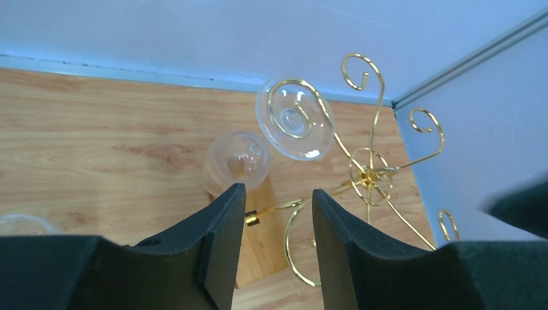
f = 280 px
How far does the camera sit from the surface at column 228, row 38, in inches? Somewhere near 19.8 inches.
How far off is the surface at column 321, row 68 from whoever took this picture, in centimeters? About 65.8 centimeters from the camera.
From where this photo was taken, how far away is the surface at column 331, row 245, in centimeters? The camera is 9.4 centimeters from the surface at column 331, row 245.
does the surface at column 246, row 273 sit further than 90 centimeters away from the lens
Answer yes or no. no
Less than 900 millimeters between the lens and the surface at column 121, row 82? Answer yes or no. yes
